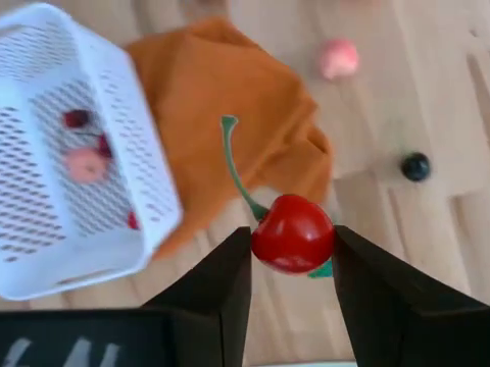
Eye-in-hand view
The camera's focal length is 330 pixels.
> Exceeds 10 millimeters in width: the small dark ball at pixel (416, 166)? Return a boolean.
True
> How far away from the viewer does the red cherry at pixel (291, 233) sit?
99 millimeters
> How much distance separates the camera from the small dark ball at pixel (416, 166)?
274 millimeters
